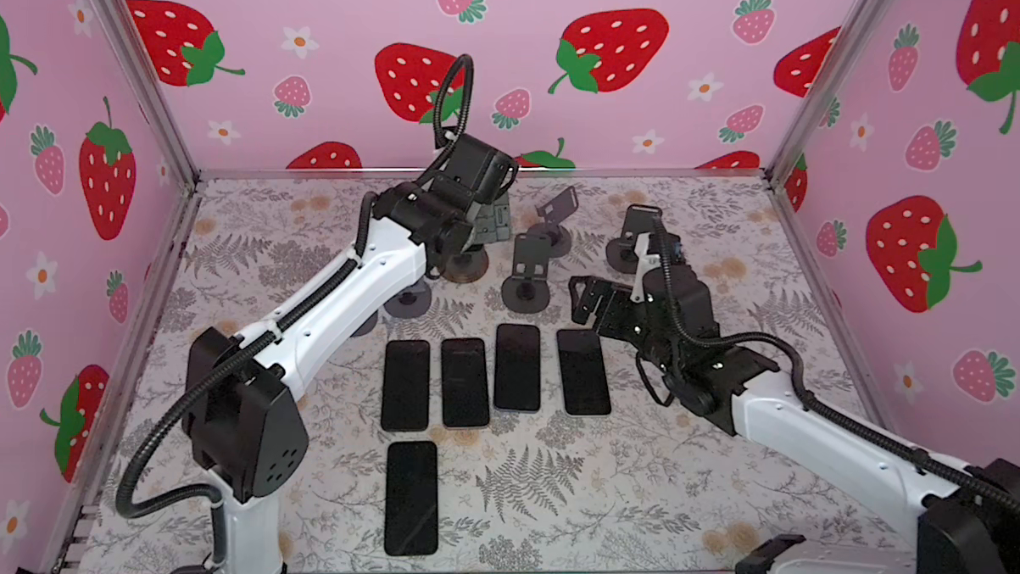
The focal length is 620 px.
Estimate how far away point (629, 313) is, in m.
0.756
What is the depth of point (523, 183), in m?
1.225
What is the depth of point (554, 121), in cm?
118.2
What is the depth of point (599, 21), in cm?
101.9
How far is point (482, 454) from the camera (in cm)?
88.4
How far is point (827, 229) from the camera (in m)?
1.126
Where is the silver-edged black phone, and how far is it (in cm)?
(585, 387), 93.7 cm
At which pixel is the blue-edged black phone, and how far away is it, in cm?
(517, 344), 100.1 cm
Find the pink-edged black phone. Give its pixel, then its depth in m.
(464, 378), 0.952 m
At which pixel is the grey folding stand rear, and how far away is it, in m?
(555, 208), 1.080 m
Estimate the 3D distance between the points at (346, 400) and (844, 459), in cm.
65.1
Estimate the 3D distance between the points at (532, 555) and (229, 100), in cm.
89.6
